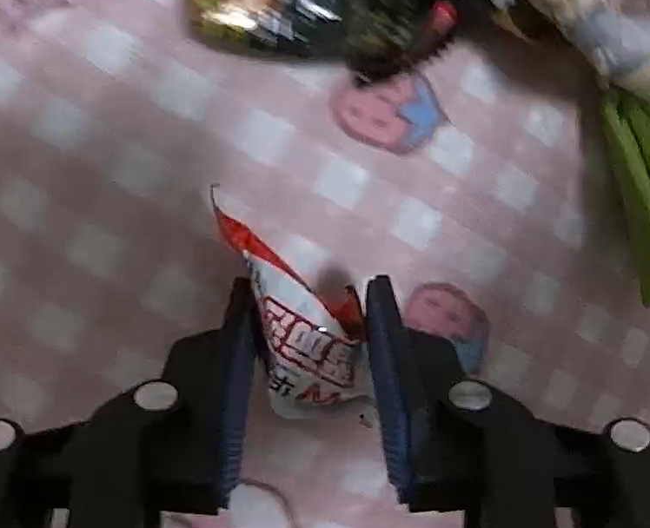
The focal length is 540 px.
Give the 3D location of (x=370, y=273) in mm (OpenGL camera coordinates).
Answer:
(12, -3, -146)

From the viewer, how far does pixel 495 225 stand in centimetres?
15.3

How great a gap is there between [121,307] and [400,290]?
7.5 cm

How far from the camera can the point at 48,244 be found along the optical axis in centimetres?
12.9

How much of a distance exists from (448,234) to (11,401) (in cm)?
13.3

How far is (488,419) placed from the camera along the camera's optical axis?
7.9 centimetres

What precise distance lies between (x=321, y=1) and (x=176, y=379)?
0.095 metres

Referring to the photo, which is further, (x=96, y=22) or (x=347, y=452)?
(x=347, y=452)

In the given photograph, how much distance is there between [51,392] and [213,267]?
59 mm

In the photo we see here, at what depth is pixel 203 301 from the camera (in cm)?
13.8

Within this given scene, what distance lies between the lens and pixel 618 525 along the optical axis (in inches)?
2.37

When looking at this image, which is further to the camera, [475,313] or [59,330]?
[475,313]

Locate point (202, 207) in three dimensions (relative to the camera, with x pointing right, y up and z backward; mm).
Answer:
(-32, 14, -136)

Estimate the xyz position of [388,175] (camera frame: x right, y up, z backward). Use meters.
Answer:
(0.017, 0.024, -0.145)

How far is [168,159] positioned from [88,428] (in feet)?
0.262

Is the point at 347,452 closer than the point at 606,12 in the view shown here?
No

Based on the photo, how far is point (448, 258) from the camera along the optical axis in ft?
0.494

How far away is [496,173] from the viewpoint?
152 mm

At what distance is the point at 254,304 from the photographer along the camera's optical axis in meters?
0.117

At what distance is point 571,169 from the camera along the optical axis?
157 millimetres

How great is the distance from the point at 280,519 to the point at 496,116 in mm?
136
